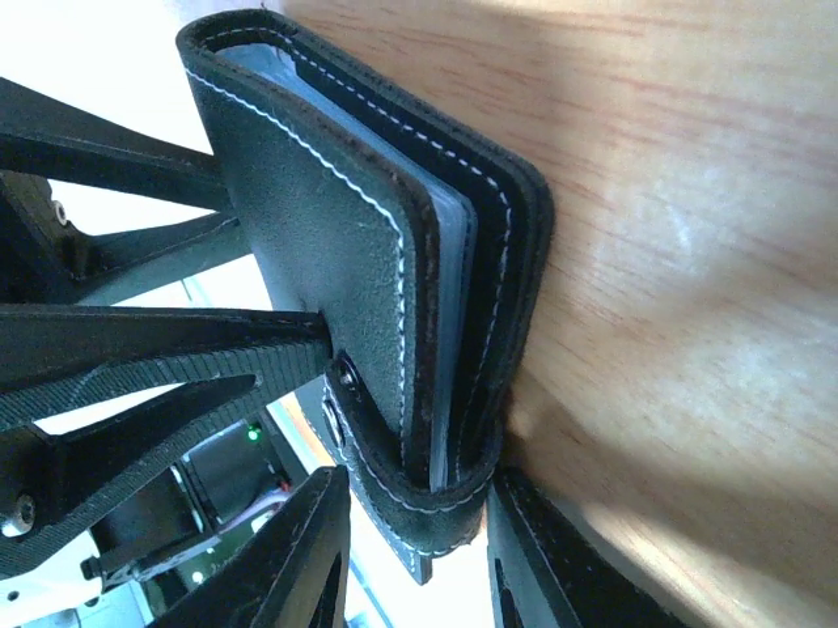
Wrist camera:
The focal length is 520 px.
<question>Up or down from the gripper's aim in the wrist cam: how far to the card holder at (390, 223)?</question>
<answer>Approximately 5.7 cm up.</answer>
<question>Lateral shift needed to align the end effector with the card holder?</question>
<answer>About 0.3 cm left, I think.</answer>
